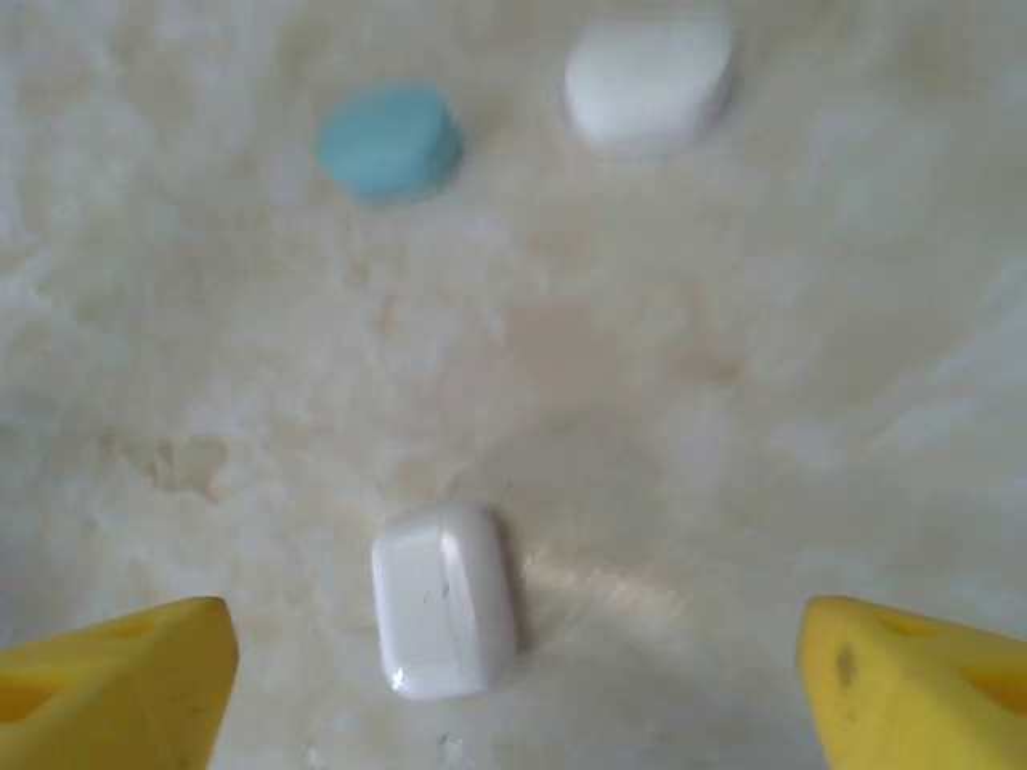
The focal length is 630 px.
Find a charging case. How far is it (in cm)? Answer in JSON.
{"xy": [445, 597], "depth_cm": 19.8}
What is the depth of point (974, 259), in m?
0.199
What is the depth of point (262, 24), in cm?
33.9
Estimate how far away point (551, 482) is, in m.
0.220
